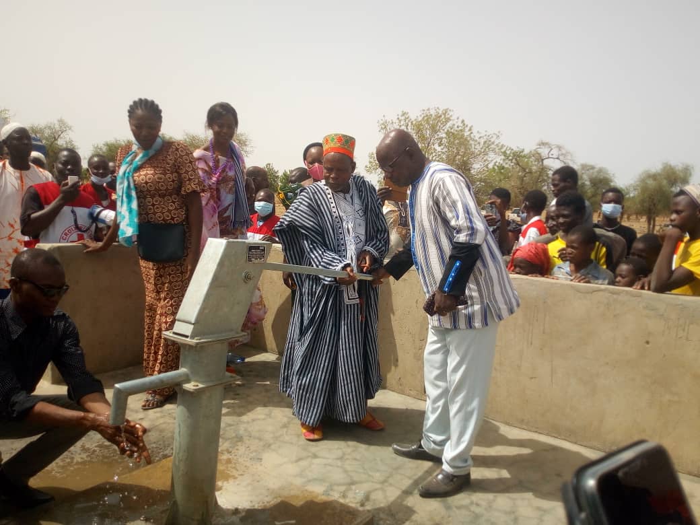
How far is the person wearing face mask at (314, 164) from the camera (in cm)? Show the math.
Opposite edges: (313, 142), (313, 182)
Real size ~ 39.9 cm
Size in the image = 182 - 142 = 40 px
Focal length ~ 570 px
Distance = focal length * real size / size in the image = 570 * 39.9 / 40 = 568.6 cm
